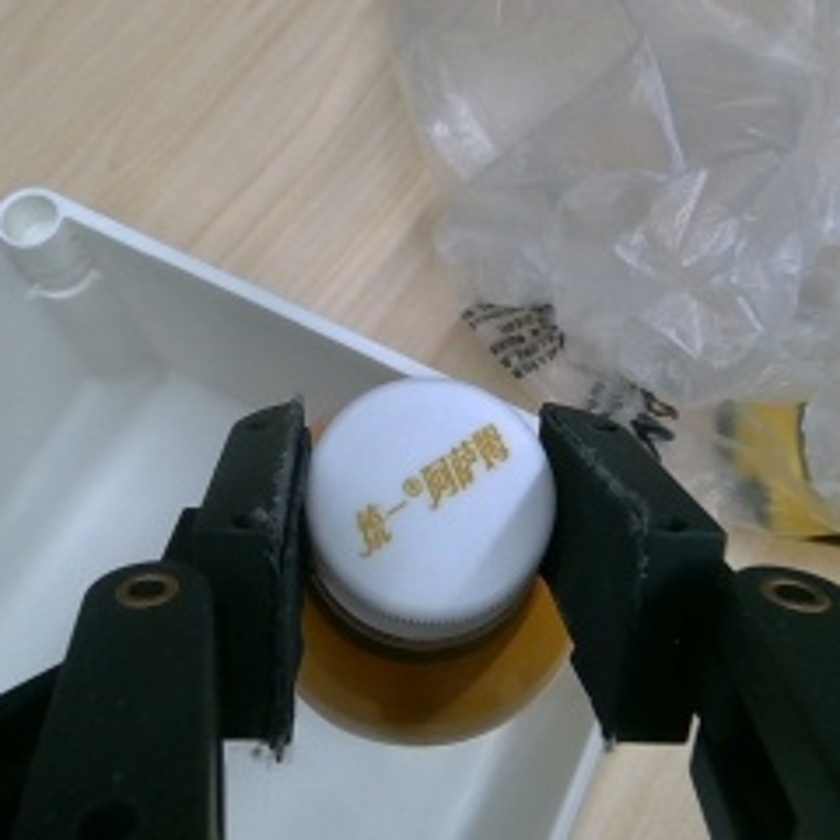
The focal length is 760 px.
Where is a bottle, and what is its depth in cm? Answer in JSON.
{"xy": [435, 638], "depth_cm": 9.3}
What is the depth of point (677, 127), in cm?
19.8
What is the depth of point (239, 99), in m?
0.319
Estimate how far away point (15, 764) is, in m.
0.065
